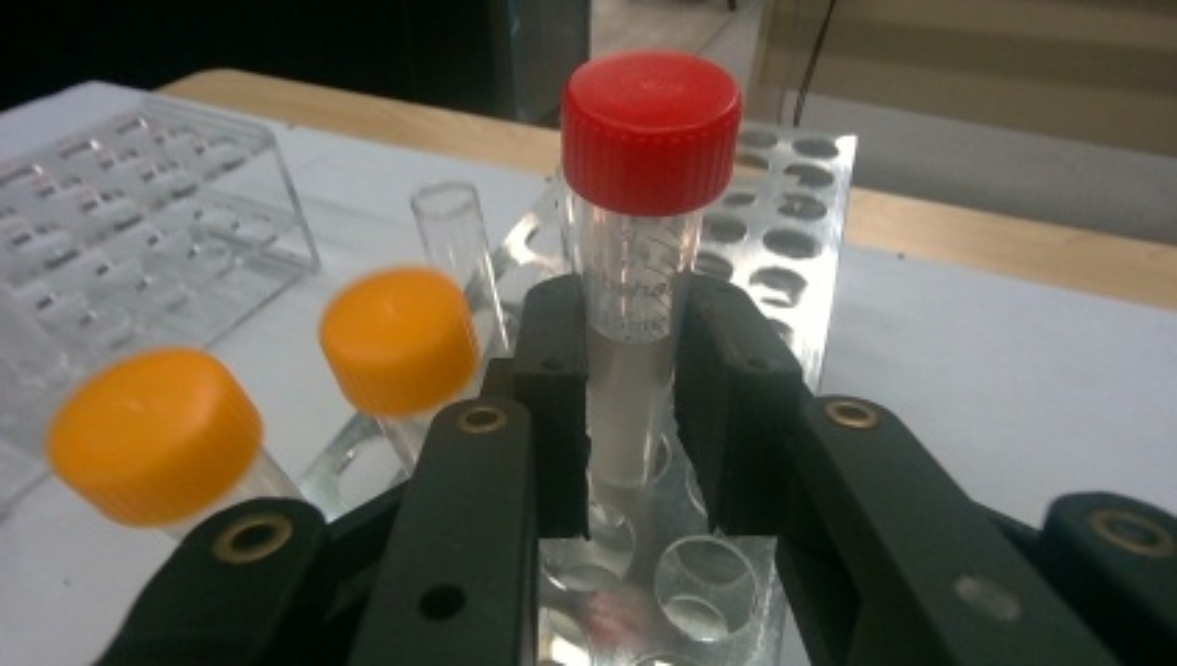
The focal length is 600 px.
Q1. Tell me if the red cap @ (650, 101) would slide into a 30 mm opening without touching the sides.
A1. yes

